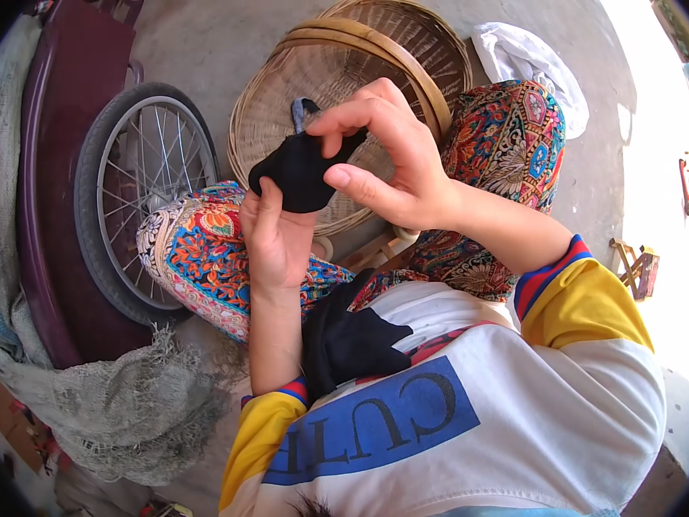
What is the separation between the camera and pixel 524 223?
0.216 metres

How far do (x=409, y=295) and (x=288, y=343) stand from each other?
0.562ft

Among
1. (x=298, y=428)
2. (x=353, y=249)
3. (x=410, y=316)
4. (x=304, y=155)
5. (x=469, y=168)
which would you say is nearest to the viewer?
(x=304, y=155)

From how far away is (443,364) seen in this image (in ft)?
0.672

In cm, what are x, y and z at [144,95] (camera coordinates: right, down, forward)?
(-32.9, -26.1, 27.4)

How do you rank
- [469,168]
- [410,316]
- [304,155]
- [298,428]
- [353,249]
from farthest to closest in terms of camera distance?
1. [353,249]
2. [410,316]
3. [469,168]
4. [298,428]
5. [304,155]

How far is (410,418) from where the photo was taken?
0.607 feet

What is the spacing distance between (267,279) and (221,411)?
0.429 meters

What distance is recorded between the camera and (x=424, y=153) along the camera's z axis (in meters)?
0.146

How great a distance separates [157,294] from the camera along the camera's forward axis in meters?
0.375

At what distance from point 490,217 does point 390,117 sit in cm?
13.3

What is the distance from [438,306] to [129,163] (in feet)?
1.918

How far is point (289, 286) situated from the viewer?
0.255 metres

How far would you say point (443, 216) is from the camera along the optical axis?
192 millimetres

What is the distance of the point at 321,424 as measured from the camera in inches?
8.48

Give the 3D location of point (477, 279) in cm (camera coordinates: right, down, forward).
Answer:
(18.7, 3.0, 33.7)

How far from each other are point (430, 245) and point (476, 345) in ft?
0.608

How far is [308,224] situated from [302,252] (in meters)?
0.029

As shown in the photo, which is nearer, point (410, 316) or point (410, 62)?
point (410, 62)

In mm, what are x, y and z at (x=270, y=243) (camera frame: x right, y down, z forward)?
(-60, -12, 207)

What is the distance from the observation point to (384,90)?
0.149 metres

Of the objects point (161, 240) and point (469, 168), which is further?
point (469, 168)
